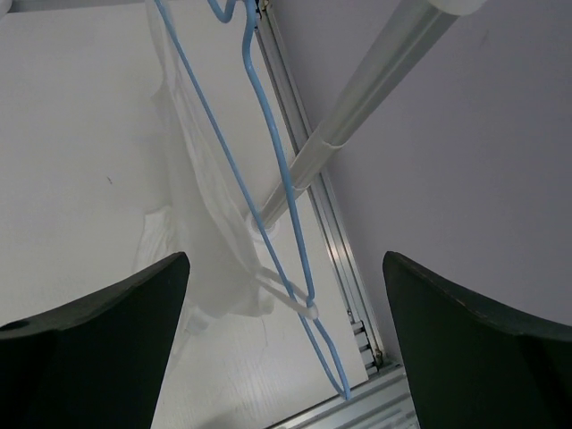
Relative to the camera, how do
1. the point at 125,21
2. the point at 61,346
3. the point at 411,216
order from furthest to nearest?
the point at 125,21 → the point at 411,216 → the point at 61,346

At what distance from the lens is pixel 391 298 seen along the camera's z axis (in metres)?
0.14

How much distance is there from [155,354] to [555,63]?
317 mm

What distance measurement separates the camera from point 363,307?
23.59 inches

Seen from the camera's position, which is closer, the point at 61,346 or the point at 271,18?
the point at 61,346

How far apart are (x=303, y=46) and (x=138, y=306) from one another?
1.965 feet

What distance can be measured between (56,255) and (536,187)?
0.57 metres

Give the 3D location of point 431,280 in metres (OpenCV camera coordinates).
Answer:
(0.045, 0.019, 0.107)

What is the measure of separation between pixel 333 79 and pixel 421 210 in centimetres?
24.9

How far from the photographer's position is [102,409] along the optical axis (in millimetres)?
82

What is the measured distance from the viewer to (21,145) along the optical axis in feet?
1.62

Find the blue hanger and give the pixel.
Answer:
(281,155)

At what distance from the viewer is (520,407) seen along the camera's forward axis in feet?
0.21

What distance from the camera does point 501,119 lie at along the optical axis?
301mm

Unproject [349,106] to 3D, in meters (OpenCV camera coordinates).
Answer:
(0.033, -0.060, 0.186)

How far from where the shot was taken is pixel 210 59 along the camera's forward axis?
59.6cm

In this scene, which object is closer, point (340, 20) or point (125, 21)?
point (340, 20)

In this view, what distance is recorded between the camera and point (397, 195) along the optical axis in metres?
0.47
